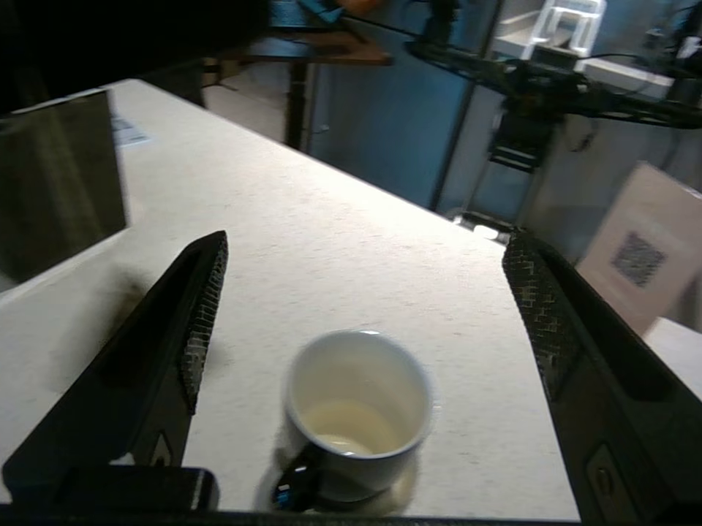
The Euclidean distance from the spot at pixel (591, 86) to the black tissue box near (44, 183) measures 48.8 inches.
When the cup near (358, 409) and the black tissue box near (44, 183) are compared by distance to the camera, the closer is the cup.
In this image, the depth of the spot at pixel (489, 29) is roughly 61.4 inches.
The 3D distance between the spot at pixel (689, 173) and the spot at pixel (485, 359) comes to 46.5 inches.
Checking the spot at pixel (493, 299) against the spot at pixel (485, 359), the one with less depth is the spot at pixel (485, 359).
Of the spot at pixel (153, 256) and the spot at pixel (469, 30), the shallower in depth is the spot at pixel (153, 256).
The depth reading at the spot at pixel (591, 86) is 47.5 inches.
